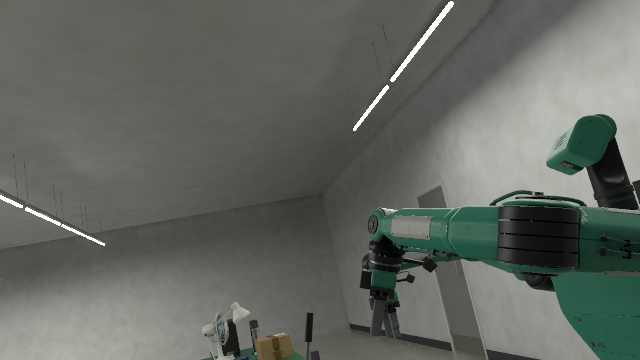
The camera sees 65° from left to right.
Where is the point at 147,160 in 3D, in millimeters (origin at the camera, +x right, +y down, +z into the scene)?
(-2280, -258, 6644)

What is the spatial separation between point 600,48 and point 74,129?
15.488 ft

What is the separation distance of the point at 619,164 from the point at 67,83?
4.173m

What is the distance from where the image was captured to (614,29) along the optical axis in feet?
10.553

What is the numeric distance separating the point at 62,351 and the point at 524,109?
10127 millimetres

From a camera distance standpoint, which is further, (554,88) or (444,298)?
(444,298)

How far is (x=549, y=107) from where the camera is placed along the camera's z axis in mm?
3918

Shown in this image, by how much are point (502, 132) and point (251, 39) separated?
237.8 cm

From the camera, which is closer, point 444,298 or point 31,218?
point 444,298

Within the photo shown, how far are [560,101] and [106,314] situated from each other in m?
9.900

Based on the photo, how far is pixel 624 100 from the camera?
3231 millimetres

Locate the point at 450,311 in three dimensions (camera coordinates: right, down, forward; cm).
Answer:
(162.4, 163.7, 625.5)

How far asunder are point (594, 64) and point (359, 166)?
5592 millimetres

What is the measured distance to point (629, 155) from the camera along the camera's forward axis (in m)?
3.263

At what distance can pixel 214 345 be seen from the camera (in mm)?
10851

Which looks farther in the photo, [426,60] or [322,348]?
[322,348]

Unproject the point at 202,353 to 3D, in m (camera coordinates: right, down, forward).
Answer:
(-2.518, 3.718, 10.771)

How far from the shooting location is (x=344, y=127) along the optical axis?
7066mm

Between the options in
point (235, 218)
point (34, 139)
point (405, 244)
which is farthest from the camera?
point (235, 218)

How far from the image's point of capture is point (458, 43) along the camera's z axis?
502.0cm

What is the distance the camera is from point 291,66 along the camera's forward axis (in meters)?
4.726

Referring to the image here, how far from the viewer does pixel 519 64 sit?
4.183 meters

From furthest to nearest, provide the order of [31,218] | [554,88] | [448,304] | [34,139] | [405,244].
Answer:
[31,218]
[448,304]
[34,139]
[554,88]
[405,244]
